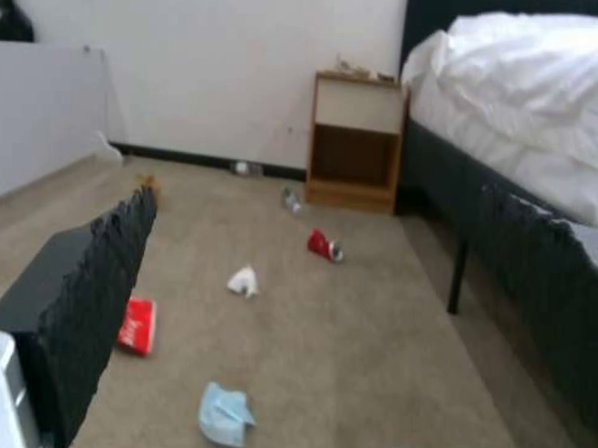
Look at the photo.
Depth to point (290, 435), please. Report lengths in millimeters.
694 mm
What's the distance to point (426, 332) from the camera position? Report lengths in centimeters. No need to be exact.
102 cm
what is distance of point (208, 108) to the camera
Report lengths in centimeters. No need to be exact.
200 cm
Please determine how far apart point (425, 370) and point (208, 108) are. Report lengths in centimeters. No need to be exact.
151 cm
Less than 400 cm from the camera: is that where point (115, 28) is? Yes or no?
yes
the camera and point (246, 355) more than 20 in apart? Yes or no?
yes
